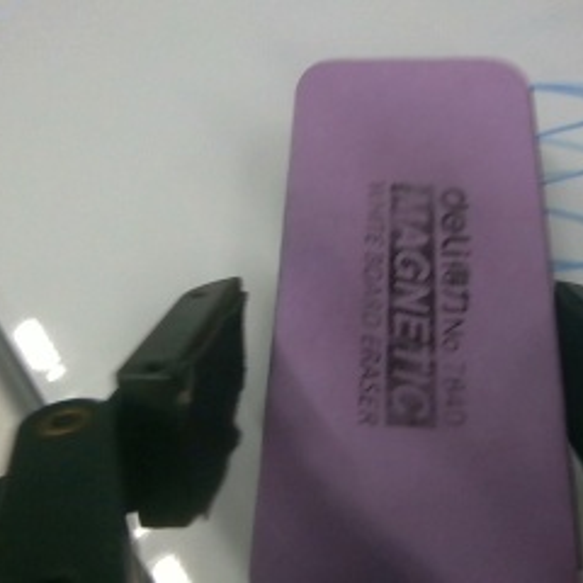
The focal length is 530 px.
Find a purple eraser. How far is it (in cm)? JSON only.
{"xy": [416, 472], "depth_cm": 7.7}
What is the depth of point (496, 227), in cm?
8.7
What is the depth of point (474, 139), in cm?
9.1
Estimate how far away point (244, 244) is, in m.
0.136
